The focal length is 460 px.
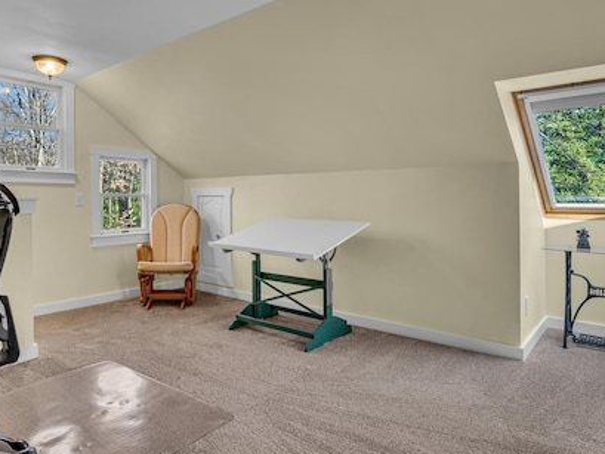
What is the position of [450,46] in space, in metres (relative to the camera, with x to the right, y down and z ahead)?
(0.83, -1.03, 2.65)

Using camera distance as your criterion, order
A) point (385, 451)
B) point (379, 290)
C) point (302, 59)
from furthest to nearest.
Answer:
point (379, 290) > point (302, 59) > point (385, 451)

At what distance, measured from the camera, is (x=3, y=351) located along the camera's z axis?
1.88 metres

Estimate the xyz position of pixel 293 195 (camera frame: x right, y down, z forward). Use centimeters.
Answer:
(-10, -31, 450)

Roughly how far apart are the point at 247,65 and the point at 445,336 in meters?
2.53

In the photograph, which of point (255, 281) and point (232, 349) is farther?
point (255, 281)

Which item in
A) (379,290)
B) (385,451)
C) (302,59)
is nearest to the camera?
(385,451)

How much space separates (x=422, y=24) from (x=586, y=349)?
266 cm

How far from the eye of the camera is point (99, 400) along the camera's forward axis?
252 centimetres

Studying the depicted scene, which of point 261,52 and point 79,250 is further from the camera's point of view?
point 79,250

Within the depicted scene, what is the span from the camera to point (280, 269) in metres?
4.62

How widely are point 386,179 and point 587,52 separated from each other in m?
1.69

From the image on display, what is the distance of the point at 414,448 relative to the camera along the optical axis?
2.20m

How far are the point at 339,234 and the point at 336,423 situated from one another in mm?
1514

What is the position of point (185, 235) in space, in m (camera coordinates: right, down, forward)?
(-1.30, 0.09, 4.93)

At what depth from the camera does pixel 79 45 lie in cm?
323

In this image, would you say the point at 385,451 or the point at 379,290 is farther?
the point at 379,290

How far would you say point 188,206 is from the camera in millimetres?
5012

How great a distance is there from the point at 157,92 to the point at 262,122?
40.9 inches

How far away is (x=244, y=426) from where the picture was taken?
2.30 metres

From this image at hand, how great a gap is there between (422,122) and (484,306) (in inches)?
55.5

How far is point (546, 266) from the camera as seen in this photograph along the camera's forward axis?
4049 millimetres

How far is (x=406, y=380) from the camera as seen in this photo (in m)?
2.97
